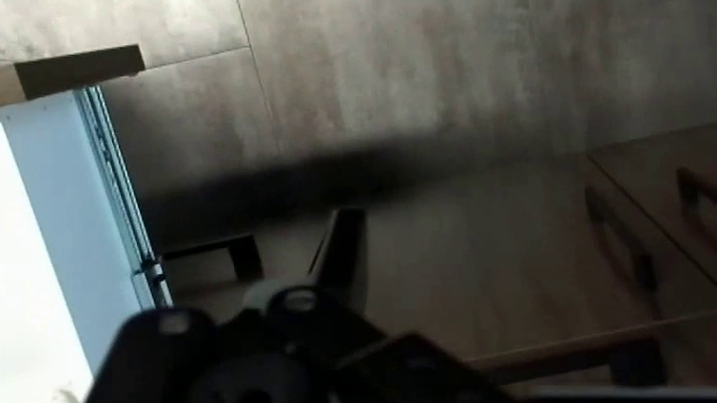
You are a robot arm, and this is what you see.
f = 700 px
Next, the distance between point x=257, y=106 and point x=537, y=33. I need it in cm.
48.1 cm
For this image, determine the depth of point x=651, y=242. I need it in cm.
67.4 cm
If you measured from the camera, how much farther would point x=257, y=106 be than point x=508, y=262? I need it in cm.
46.8 cm
How far off is point x=571, y=294 from whoever took this picture? I need it in cm.
61.1 cm
